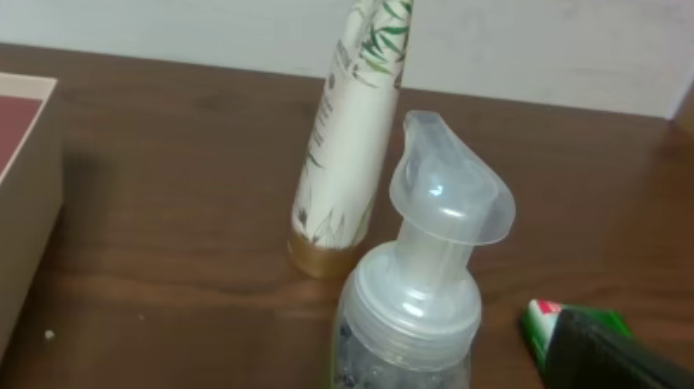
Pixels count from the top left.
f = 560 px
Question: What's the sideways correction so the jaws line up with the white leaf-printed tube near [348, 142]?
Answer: right 0.042 metres

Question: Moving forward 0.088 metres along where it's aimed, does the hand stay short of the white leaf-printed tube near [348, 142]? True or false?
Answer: true

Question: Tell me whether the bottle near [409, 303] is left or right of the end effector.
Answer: right

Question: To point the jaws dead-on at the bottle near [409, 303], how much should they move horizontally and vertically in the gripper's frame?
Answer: right 0.041 metres, down 0.040 metres

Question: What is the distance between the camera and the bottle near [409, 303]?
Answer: 0.166 metres

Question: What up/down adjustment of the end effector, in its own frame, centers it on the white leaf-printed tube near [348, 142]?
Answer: down 0.053 metres

